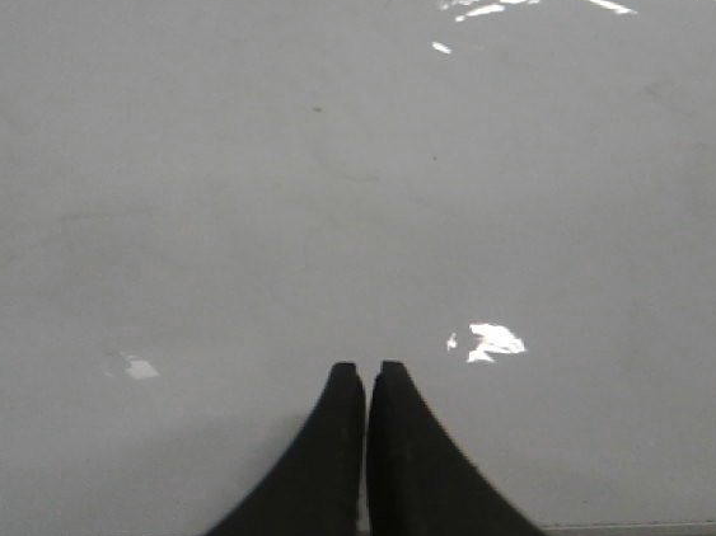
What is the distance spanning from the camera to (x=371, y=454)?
0.101 m

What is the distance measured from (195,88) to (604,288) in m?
0.110

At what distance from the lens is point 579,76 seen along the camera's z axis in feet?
0.480

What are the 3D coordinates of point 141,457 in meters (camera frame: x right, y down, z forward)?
(-0.052, 0.045, 0.155)

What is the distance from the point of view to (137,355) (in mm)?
156

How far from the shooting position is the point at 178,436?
155 millimetres

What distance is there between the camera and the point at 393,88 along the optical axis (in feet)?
0.497

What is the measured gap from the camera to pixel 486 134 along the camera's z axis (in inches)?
5.83

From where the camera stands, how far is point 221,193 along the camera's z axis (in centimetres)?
15.5

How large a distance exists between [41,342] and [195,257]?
0.141 feet

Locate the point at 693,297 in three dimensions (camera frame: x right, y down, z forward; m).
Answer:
(0.076, 0.007, 0.142)

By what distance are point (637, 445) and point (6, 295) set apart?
15.4cm

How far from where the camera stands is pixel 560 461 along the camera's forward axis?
0.476 ft

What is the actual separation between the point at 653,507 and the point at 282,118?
12.4cm

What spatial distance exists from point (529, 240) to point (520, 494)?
0.058 meters

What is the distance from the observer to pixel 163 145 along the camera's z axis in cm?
15.7

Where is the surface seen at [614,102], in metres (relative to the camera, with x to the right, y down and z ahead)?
(0.060, -0.039, 0.145)

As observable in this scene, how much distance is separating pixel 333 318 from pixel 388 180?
36 millimetres
